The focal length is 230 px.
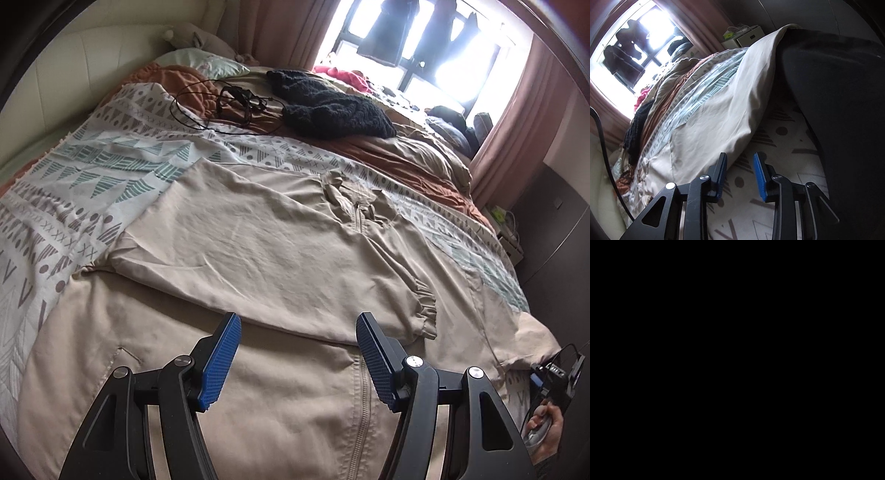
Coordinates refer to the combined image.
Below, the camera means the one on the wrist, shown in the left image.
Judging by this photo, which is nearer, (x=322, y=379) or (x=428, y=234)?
(x=322, y=379)

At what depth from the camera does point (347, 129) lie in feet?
2.113

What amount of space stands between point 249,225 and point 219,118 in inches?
19.70

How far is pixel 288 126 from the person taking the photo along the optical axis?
0.624 metres

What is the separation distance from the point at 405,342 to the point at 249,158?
46.9cm

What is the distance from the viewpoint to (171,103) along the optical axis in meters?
0.457

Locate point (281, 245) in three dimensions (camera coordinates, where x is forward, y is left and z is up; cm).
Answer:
(32.0, 2.0, 1.7)

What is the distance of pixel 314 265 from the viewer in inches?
12.23

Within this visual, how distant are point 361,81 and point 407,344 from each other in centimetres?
173.1

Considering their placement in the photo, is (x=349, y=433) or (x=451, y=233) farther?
(x=451, y=233)

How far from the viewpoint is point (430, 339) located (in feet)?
0.861

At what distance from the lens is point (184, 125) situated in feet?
1.607

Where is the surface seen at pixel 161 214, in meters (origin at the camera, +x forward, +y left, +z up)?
(0.271, 0.185, 0.059)

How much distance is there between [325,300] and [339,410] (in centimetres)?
13.5

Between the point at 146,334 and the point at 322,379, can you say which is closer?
the point at 146,334

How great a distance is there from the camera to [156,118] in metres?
0.465

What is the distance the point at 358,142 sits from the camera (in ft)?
2.236

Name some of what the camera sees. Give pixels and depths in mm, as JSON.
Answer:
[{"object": "zip-front garment", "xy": [258, 236], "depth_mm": 317}]
